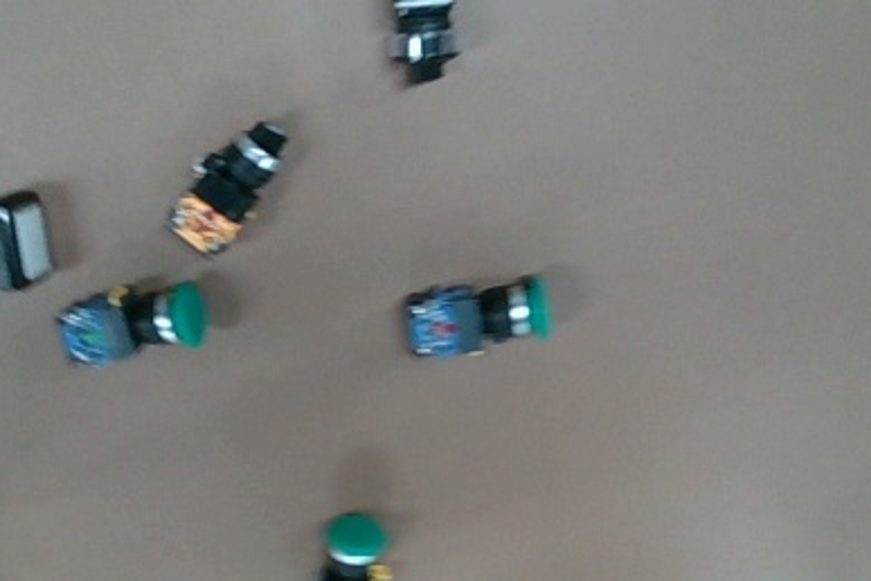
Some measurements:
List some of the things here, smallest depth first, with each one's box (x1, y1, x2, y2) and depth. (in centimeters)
1. small toy figure: [167, 122, 286, 257]; 46.9 cm
2. small toy figure: [405, 275, 551, 358]; 49.0 cm
3. small toy figure: [56, 281, 207, 367]; 49.4 cm

